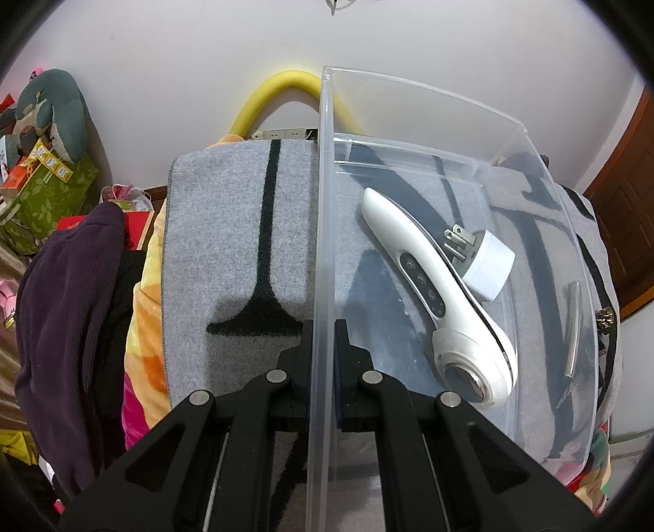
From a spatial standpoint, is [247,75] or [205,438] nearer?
[205,438]

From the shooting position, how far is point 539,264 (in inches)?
6.99

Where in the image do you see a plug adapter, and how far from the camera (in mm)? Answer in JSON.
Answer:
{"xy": [487, 262], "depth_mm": 127}

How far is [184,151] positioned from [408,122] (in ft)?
3.581

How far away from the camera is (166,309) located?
0.145 m

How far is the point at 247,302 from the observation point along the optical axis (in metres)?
0.140

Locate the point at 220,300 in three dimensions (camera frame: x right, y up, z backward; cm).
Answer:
(-6.3, -2.1, -13.9)

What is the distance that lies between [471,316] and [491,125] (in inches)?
5.94

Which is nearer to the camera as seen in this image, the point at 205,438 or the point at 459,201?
the point at 205,438

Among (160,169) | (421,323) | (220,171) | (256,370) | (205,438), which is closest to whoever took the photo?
(205,438)

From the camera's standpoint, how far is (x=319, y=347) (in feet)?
0.269

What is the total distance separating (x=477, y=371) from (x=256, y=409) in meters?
0.107

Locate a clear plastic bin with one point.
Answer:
(409, 98)

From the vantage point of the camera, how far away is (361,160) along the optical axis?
0.192 meters

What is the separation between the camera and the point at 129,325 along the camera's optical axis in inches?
8.80

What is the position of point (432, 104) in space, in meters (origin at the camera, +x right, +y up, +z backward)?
(0.075, 0.113, -0.140)

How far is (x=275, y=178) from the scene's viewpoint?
0.173 metres

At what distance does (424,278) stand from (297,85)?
88.0 centimetres

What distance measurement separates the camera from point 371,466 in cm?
11.1
